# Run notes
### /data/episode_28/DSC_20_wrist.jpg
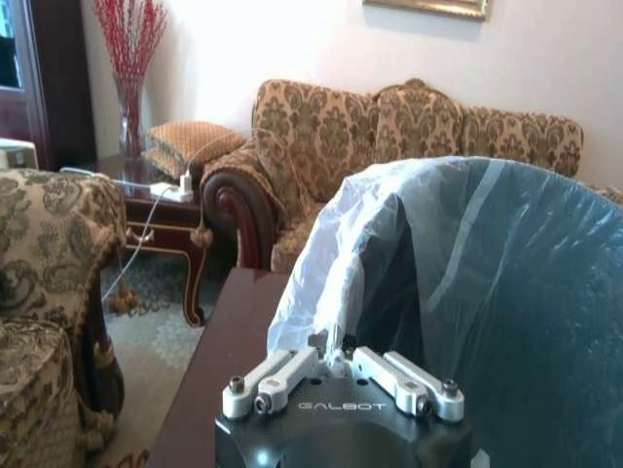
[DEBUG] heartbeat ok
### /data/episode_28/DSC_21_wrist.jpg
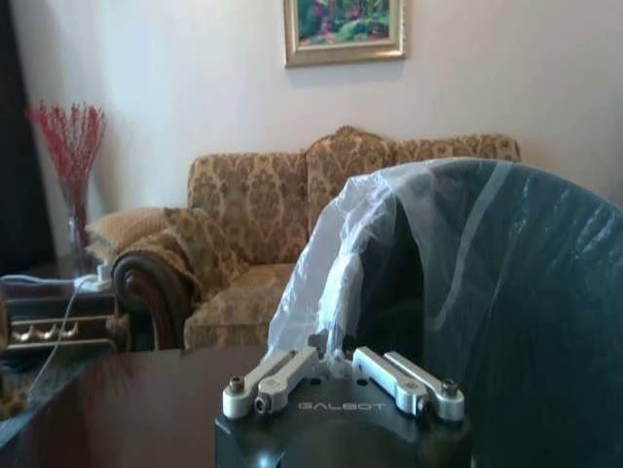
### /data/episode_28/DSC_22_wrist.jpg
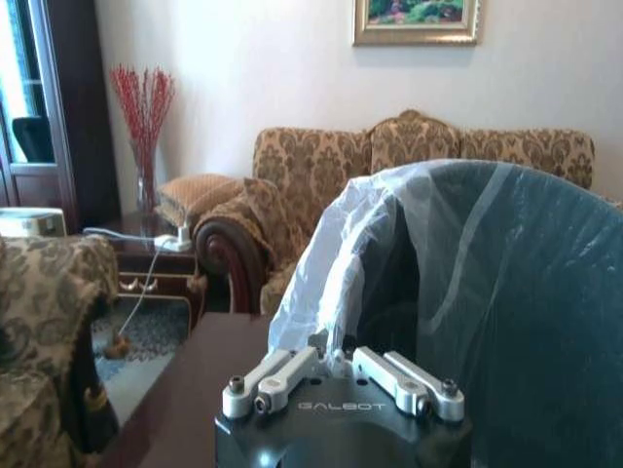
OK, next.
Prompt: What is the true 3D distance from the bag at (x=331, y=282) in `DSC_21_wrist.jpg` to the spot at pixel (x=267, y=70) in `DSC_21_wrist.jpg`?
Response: 215.4 centimeters.

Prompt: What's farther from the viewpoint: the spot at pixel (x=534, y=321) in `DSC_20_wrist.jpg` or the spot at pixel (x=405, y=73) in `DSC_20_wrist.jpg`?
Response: The spot at pixel (x=405, y=73) in `DSC_20_wrist.jpg`.

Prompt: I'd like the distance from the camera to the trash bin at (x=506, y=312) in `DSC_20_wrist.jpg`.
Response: 25.6 centimeters.

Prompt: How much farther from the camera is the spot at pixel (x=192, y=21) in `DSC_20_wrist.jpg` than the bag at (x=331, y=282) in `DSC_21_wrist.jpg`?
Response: 184.5 centimeters.

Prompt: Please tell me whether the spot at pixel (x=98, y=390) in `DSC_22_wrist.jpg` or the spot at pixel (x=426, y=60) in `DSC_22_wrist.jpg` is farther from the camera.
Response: The spot at pixel (x=426, y=60) in `DSC_22_wrist.jpg`.

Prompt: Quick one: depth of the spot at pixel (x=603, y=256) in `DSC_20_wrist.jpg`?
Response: 22.6 centimeters.

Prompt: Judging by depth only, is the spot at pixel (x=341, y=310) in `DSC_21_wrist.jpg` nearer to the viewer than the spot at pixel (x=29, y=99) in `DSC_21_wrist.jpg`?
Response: Yes.

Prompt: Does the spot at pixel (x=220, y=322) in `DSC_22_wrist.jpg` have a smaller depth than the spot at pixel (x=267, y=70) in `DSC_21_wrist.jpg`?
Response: Yes.

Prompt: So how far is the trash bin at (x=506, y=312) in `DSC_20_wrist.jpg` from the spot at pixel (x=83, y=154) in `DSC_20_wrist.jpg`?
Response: 258.6 centimeters.

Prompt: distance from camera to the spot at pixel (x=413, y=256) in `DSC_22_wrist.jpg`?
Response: 23.5 centimeters.

